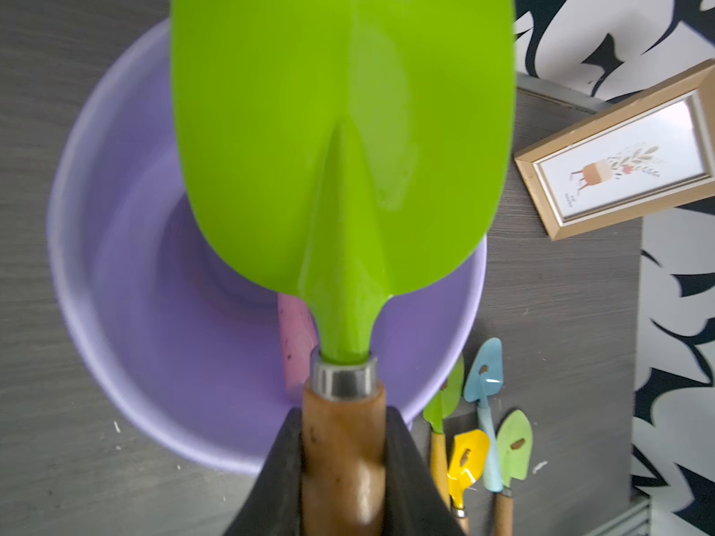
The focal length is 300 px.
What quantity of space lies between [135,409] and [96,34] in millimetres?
288

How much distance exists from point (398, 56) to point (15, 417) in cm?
35.0

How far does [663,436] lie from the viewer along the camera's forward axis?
0.656 m

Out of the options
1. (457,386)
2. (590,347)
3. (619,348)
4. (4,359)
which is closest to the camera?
(4,359)

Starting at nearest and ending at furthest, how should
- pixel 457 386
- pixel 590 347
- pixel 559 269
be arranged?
pixel 457 386 → pixel 559 269 → pixel 590 347

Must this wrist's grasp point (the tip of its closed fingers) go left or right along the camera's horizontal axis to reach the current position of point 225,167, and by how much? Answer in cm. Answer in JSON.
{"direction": "left", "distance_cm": 1.9}

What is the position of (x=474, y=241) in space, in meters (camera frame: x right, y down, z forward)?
(0.026, -0.006, 0.069)

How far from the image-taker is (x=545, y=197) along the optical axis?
1.471ft

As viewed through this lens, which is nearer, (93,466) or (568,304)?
(93,466)

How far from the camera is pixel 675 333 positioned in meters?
0.632

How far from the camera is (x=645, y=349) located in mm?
673

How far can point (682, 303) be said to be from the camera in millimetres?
620

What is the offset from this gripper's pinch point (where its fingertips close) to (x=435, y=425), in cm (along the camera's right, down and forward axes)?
(10.6, 14.5, 30.7)

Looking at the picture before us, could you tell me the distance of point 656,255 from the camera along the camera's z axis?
2.127ft

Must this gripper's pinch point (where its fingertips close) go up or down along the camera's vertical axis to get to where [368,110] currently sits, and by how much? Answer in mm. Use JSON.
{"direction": "up", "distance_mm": 75}

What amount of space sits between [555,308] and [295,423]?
0.550m

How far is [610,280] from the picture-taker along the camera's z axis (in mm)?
577

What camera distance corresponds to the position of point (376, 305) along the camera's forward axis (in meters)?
0.072

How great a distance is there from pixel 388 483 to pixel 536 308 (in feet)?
1.663

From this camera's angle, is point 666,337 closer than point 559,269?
No

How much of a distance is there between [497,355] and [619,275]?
0.342 m

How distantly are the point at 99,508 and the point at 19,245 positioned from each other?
21.6 cm

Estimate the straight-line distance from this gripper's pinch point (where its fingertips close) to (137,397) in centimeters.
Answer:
7.4

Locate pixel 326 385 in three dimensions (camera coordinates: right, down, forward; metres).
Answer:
(-0.007, 0.025, 0.070)

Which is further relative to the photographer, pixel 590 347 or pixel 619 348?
pixel 619 348

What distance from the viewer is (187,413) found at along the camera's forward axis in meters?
0.121

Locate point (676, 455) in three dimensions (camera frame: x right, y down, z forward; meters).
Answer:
(0.624, 0.345, 0.642)
